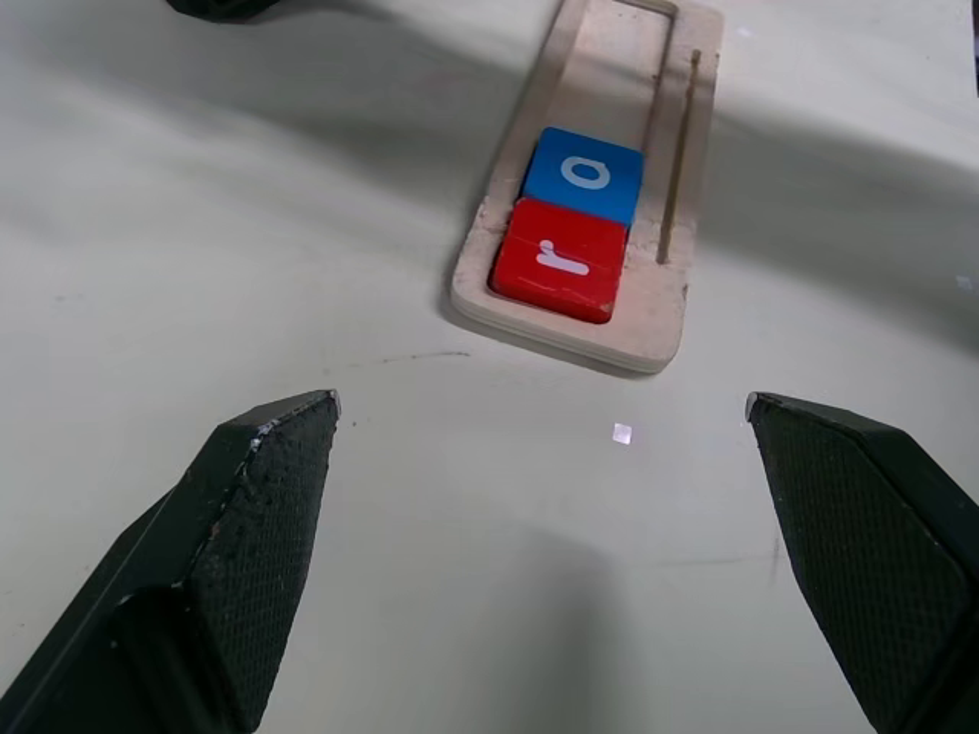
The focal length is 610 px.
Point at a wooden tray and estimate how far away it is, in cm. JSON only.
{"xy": [614, 69], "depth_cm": 22.0}
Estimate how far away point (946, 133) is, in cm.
23.8
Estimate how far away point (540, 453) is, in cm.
14.4
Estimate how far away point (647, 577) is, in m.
0.133
